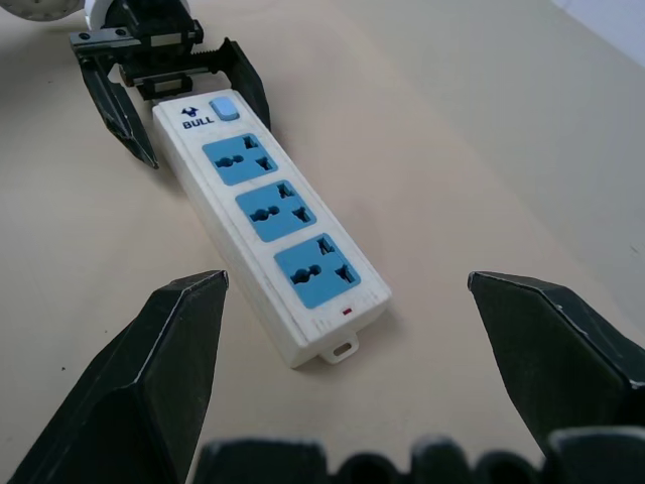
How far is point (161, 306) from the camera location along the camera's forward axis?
0.07 meters

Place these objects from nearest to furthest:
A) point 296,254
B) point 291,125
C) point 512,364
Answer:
point 512,364
point 296,254
point 291,125

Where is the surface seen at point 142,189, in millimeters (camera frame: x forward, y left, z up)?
(245, 107, 32)

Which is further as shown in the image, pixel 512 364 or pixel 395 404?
pixel 395 404

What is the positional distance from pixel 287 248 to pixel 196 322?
122 mm

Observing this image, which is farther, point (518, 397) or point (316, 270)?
point (316, 270)

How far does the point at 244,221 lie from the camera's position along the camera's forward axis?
0.20 metres

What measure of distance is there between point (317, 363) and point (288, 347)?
26 millimetres

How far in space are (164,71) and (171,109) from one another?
0.04 metres

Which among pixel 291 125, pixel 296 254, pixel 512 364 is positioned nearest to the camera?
pixel 512 364

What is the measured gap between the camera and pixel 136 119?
23.5cm

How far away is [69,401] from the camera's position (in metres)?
0.06

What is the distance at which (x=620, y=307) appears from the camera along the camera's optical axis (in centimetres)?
25.5

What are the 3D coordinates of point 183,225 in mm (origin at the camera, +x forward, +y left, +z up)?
(237, 79, 9)

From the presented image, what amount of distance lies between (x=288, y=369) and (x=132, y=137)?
6.18 inches

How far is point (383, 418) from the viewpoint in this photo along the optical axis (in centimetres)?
19.5

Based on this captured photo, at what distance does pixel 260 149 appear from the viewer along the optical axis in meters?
0.23

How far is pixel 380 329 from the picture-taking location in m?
0.22

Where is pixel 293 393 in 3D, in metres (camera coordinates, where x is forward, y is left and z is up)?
(0.195, 0.011, -0.075)

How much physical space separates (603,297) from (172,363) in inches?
11.19

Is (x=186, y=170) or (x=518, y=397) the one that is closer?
(x=518, y=397)

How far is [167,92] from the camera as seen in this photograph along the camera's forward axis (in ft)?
0.89
